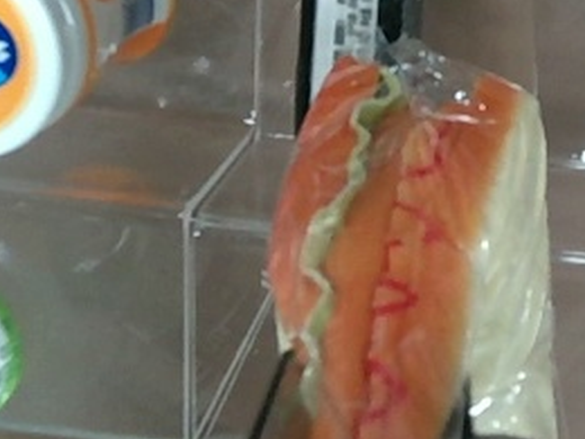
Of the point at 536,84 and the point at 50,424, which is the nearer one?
the point at 50,424

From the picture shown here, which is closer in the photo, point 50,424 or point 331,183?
point 331,183

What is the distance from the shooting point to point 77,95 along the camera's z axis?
22.3 centimetres

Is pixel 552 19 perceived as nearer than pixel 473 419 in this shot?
No

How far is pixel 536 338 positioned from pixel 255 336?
0.363ft

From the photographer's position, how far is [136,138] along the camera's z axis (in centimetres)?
35.0

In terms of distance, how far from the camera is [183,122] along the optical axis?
0.363 meters

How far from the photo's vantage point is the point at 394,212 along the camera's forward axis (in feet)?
0.478

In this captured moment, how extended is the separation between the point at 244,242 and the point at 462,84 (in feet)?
0.316

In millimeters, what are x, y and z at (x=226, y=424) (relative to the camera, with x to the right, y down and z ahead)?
(-18, 58, 267)

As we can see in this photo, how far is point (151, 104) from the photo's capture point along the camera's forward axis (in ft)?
1.199

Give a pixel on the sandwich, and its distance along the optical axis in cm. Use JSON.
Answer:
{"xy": [406, 329], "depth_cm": 13.4}

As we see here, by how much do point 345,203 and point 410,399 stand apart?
37 millimetres

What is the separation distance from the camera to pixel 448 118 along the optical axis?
0.157m

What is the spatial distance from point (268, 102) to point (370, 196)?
0.211 metres

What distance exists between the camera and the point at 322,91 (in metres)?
0.179

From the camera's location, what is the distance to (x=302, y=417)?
0.133m

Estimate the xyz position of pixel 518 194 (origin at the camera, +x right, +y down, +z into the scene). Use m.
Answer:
(0.041, -0.004, 0.154)
